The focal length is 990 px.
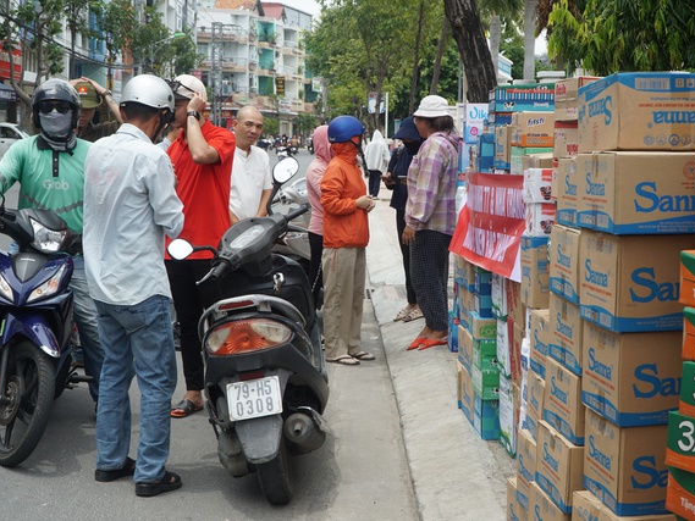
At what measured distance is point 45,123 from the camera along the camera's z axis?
18.1 ft

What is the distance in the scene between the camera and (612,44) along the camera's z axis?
8.02 m

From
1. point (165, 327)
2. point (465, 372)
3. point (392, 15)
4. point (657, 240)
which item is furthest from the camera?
point (392, 15)

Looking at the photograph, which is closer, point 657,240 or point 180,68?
point 657,240

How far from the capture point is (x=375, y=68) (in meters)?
41.7

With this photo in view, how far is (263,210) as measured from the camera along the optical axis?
711cm

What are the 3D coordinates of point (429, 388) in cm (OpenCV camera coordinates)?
(55, 87, 669)

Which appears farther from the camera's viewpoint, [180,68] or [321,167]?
[180,68]

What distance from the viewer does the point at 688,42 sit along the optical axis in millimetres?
7301

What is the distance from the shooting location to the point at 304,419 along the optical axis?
4.74m

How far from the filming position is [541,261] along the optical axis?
4.30 metres

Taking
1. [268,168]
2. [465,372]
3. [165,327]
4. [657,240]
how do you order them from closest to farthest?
[657,240] < [165,327] < [465,372] < [268,168]

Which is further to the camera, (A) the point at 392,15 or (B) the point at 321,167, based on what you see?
(A) the point at 392,15

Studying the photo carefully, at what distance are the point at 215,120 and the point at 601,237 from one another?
246ft

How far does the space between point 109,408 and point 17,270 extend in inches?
36.0

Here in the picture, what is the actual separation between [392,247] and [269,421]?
33.7ft

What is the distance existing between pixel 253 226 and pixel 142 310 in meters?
0.81

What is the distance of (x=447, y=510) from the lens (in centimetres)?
453

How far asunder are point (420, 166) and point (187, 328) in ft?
7.01

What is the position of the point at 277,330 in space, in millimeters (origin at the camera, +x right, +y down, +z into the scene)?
(-327, 328, 4665)

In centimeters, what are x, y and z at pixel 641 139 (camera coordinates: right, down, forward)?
(95, -39, 318)

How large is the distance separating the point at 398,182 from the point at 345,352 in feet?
6.40

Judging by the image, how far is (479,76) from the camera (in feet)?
28.8
